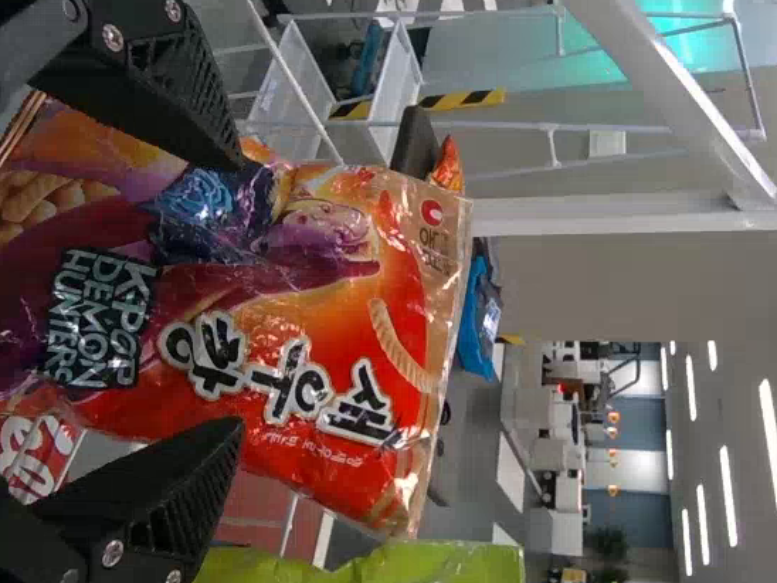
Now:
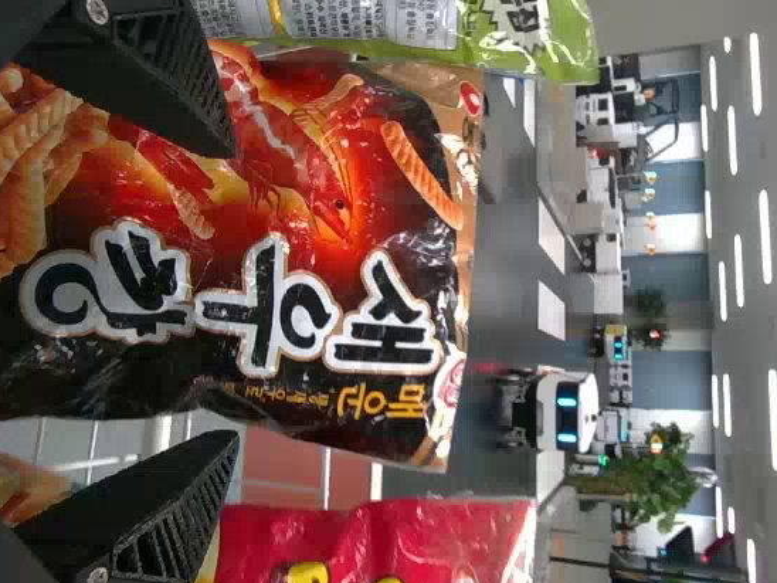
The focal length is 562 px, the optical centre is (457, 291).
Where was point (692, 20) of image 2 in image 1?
[654, 319]
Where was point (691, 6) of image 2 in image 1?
[653, 309]
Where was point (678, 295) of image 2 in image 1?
[640, 539]
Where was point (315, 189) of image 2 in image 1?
out of view
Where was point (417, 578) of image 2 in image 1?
out of view
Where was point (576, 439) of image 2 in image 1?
out of view
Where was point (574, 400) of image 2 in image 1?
out of view
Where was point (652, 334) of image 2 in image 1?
out of view
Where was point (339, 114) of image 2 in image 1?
out of view
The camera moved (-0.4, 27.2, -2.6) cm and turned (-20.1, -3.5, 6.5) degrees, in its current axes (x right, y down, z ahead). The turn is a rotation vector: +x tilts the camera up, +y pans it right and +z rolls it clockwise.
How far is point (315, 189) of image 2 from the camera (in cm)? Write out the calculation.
Same point in image 1: out of view, so can't triangulate
Depth by eye ≈ 19.5 cm
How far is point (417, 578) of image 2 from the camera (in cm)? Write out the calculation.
Same point in image 1: out of view, so can't triangulate
Depth by eye ≈ 19.4 cm
